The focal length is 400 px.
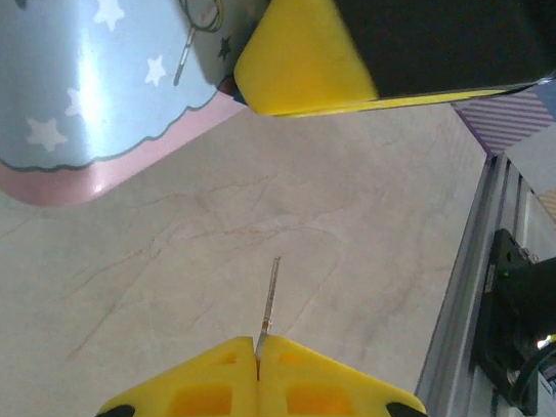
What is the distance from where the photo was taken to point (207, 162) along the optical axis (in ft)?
0.745

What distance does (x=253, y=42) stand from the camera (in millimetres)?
101

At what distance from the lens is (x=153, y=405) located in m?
0.063

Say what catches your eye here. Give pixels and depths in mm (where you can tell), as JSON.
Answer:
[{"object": "aluminium rail", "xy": [466, 281], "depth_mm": 365}, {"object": "key", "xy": [270, 294]}]

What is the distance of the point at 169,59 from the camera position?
0.278 ft

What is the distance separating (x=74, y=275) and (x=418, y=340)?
227mm

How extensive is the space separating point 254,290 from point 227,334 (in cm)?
2.9

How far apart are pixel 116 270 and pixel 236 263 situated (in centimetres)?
6.3

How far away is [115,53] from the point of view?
0.071 m

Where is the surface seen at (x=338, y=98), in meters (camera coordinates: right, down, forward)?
(0.014, -0.025, 0.093)

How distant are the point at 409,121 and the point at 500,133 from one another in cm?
26.1

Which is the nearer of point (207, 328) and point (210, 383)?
point (210, 383)

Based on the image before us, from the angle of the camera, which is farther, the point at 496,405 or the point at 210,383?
the point at 496,405

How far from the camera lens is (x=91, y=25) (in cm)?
6.4

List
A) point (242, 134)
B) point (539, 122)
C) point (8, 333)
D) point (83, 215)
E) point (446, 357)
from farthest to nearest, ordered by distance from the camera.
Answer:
1. point (539, 122)
2. point (446, 357)
3. point (242, 134)
4. point (83, 215)
5. point (8, 333)

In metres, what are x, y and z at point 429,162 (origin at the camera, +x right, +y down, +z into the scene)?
(0.158, -0.048, 0.429)

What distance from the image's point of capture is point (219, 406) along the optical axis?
0.072 metres

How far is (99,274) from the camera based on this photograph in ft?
0.530
